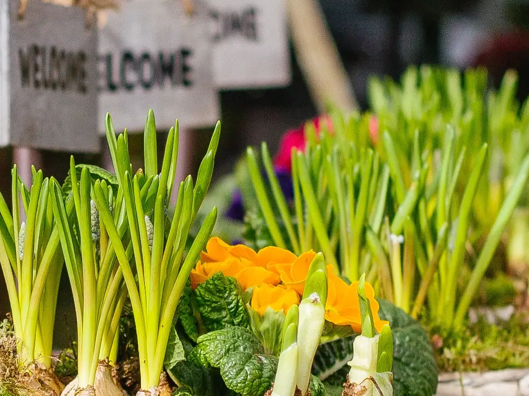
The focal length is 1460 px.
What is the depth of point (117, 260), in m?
0.667
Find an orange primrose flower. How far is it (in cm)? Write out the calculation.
Location: (281, 280)
Opposite edges: (199, 256), (385, 321)
Size in pixels = √((385 - 199)² + (321 - 256)²) = 197 px
Actual size ≈ 9.4 cm
Depth = focal length × actual size / size in pixels = 1460 × 9.4 / 197 = 69.7 cm
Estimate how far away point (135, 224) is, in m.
0.643
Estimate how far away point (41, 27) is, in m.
0.806
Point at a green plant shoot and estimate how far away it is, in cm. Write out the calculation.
Location: (155, 238)
Opposite edges: (153, 113), (153, 392)
Size in pixels = 392 - 113 = 279 px
Actual size ≈ 12.5 cm
Depth = focal length × actual size / size in pixels = 1460 × 12.5 / 279 = 65.4 cm
